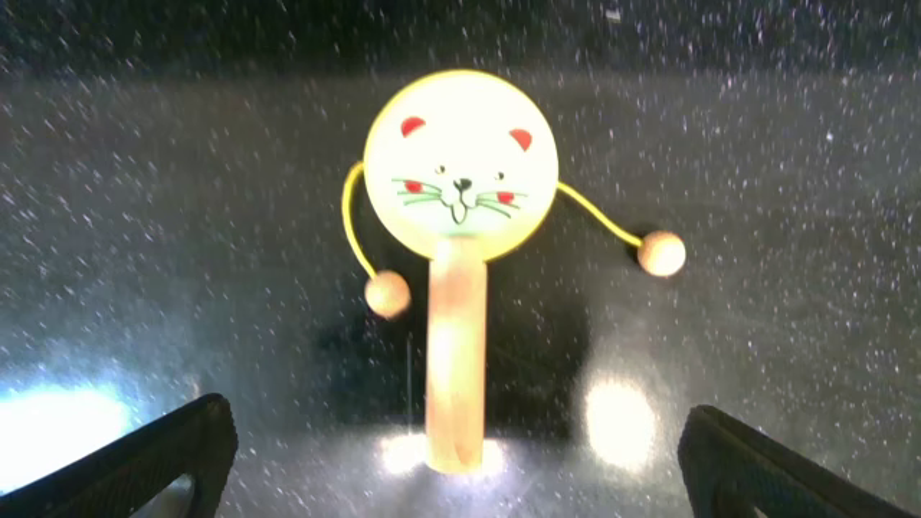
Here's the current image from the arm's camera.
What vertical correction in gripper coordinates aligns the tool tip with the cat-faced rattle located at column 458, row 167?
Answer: up 1.5 in
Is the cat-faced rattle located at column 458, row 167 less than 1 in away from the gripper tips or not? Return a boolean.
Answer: false
